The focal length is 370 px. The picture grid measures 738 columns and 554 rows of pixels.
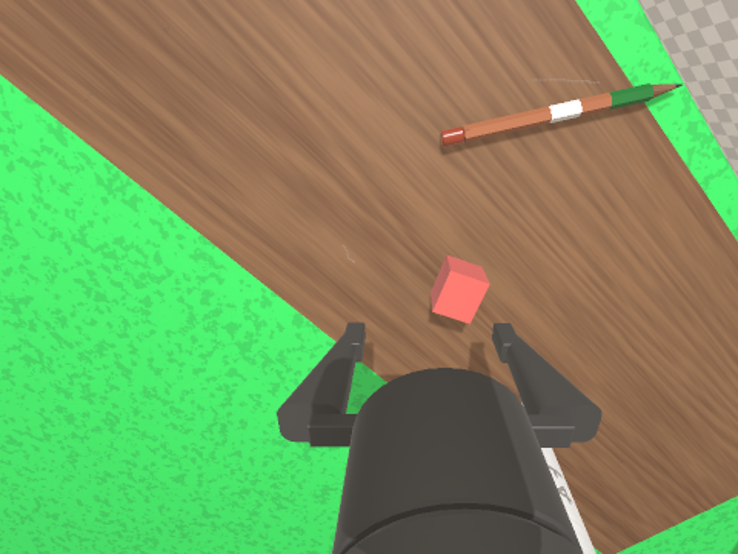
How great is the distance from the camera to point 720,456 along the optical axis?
25.1cm

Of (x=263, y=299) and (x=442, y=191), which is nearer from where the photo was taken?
(x=442, y=191)

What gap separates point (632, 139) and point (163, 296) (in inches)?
11.28

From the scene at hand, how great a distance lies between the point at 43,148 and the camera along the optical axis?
0.712 ft

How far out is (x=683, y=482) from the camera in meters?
0.265

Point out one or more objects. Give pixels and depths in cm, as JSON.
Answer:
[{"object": "block", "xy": [458, 290], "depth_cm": 19.5}, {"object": "pencil", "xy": [554, 113], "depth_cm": 16.9}]

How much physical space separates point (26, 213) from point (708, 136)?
0.377 meters

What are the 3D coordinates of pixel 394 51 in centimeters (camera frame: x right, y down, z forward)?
(1.4, -10.8, 17.5)

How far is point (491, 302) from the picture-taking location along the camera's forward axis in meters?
0.222

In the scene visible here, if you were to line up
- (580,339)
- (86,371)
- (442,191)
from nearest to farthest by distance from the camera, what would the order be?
1. (442,191)
2. (580,339)
3. (86,371)

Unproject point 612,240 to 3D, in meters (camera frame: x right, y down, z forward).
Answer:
(0.142, -0.021, 0.197)

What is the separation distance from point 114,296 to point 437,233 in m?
0.208

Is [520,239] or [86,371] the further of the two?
[86,371]

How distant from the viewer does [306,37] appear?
17.8 cm

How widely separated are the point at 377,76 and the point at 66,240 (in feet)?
0.678

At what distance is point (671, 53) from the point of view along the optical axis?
0.688 metres

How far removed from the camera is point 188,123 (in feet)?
0.660

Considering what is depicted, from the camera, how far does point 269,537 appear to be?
0.342 meters
